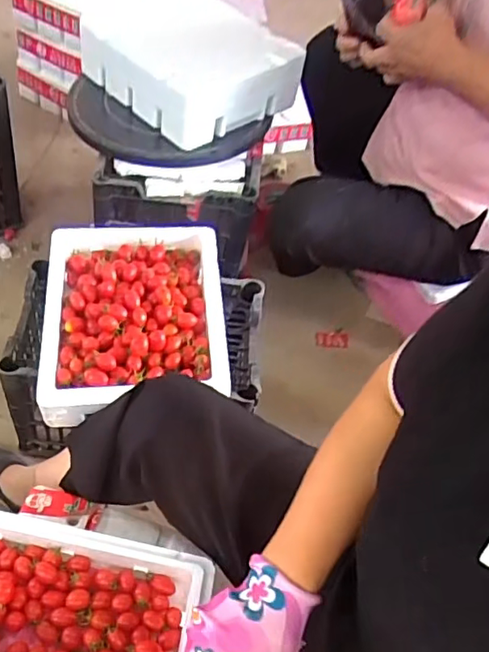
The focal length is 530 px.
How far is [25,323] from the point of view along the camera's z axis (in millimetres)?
855

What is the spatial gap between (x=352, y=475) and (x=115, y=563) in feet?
0.971

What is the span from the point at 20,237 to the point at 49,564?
3.021 ft

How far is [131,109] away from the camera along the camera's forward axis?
1.131m

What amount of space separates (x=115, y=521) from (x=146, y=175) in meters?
0.660

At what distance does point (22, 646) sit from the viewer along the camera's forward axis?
45.3cm

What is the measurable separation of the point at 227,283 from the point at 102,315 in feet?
0.846

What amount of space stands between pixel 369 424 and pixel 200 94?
741 millimetres

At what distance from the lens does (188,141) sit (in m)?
1.068

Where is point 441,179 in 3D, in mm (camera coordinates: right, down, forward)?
(286, -190, 1082)

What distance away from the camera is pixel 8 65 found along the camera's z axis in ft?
5.817

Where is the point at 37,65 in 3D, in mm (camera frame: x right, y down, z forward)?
(-554, -616, 1561)

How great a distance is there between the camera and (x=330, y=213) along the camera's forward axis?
1049 mm

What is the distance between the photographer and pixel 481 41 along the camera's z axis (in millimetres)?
999

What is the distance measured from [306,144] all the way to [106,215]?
0.749m

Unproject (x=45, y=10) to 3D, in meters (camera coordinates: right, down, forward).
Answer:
(-0.496, -0.684, 1.480)

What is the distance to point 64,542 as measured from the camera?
1.751 ft

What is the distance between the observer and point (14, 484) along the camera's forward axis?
2.439 feet
